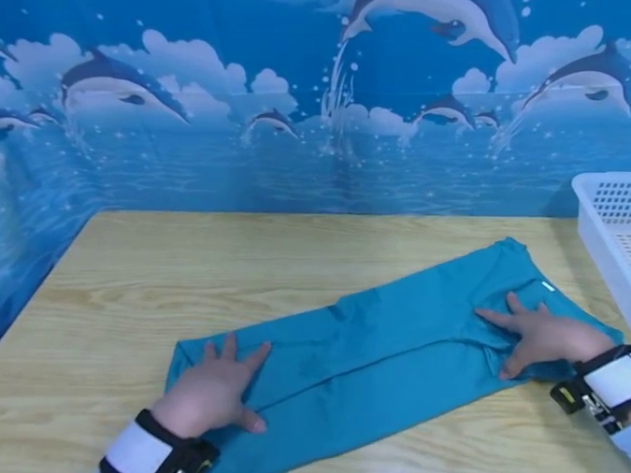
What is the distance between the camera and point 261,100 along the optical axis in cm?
55.7

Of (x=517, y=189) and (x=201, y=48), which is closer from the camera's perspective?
(x=201, y=48)

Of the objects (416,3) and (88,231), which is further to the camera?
(88,231)

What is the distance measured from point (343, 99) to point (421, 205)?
0.823 feet

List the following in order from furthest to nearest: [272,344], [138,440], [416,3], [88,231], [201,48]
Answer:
[88,231] > [272,344] > [201,48] > [416,3] > [138,440]

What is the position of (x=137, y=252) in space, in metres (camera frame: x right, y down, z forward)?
(-0.268, 0.025, 0.698)

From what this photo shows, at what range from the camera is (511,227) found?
2.298 ft

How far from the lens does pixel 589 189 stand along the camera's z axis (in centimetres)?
63.5

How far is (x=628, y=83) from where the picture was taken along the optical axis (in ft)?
1.666

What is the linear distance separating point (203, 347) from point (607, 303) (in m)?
0.536

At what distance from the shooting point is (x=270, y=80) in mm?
532

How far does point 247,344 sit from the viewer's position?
0.563 metres

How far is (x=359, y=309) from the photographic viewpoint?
59.1 cm

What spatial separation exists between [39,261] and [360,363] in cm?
52.3

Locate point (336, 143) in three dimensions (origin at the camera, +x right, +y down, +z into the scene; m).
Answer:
(0.030, -0.147, 0.619)

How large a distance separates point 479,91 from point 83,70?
1.561 feet

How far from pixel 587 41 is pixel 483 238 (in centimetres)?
32.7

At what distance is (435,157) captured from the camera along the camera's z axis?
0.612 meters

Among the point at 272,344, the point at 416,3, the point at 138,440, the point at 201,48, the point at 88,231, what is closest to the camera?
the point at 138,440

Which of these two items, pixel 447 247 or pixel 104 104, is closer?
pixel 104 104

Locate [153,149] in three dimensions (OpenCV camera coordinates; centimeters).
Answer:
(-23.1, -13.9, 65.0)

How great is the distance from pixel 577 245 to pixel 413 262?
0.266 m

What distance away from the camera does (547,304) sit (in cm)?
57.8
